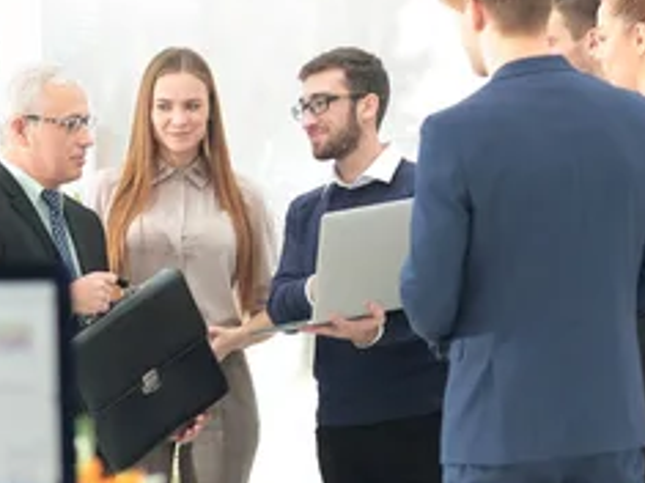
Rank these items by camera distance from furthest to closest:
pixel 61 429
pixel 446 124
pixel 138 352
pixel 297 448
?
pixel 297 448 → pixel 138 352 → pixel 446 124 → pixel 61 429

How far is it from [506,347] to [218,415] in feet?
4.98

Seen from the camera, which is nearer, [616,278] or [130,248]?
[616,278]

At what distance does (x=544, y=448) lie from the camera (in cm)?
457

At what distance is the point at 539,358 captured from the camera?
457 centimetres

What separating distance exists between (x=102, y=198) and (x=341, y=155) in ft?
1.86

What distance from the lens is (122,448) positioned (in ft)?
18.1

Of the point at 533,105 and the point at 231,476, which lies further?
the point at 231,476

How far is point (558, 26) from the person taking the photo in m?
5.70

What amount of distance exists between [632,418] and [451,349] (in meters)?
0.34

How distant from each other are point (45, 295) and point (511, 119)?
1.46 metres

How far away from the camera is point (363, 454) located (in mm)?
5697

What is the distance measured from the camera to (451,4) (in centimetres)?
475

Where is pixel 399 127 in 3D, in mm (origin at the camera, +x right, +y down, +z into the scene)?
(225, -334, 7870)

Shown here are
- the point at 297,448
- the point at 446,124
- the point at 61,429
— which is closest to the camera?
the point at 61,429

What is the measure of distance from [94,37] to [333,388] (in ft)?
8.76

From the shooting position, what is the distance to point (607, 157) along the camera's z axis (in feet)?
15.1

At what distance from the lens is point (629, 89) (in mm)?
5218

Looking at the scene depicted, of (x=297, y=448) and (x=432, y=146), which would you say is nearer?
(x=432, y=146)

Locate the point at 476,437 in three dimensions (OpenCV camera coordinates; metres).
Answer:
(0.26, 0.34, 4.61)

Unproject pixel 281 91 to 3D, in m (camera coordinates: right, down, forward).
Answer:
(-0.12, -0.44, 7.95)

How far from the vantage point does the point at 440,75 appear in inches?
309

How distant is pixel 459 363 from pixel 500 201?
1.04ft
